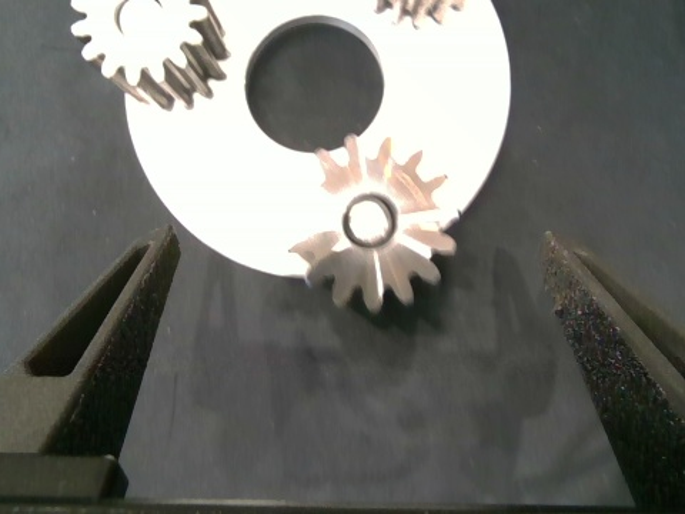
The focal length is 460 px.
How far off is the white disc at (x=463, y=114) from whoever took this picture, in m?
0.17m
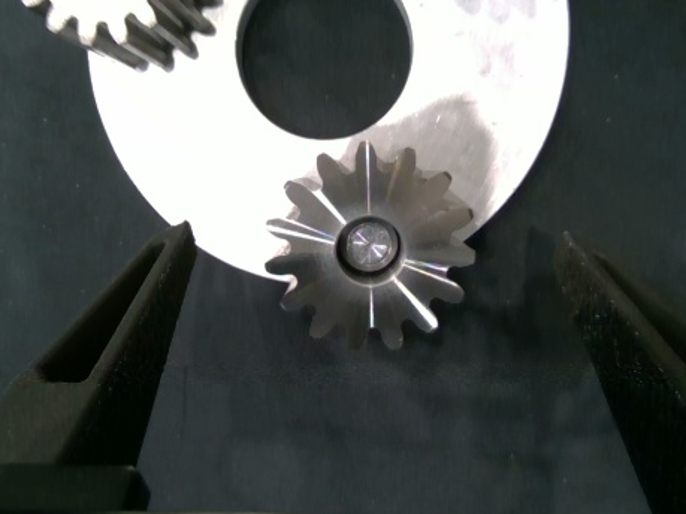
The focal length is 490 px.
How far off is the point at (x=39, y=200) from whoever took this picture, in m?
0.15m
